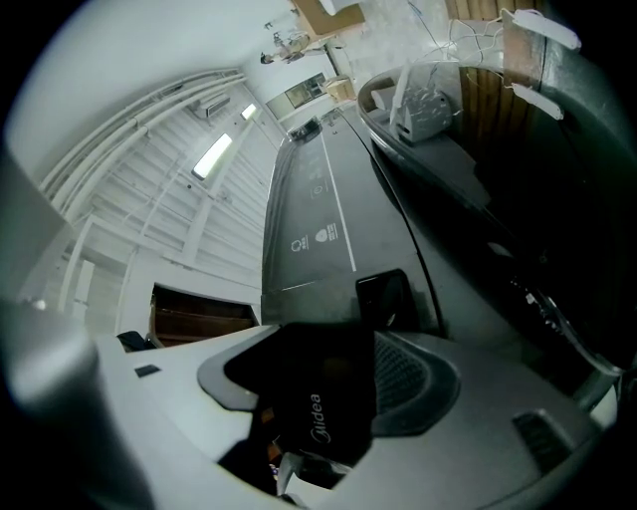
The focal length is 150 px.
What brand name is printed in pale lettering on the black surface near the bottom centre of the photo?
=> The printed brand name is Midea.
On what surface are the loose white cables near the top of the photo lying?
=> On the floor
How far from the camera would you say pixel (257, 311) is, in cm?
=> 191.7 cm.
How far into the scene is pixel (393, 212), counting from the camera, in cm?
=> 9.6 cm.
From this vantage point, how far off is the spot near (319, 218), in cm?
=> 11.6 cm.
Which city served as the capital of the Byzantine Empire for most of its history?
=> Constantinople served as the capital of the Byzantine Empire for most of its history.
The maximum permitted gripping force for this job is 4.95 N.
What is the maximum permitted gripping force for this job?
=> 4.95 N
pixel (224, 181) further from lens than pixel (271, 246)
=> Yep.
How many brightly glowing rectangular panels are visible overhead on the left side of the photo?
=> There are two brightly glowing rectangular panels overhead.
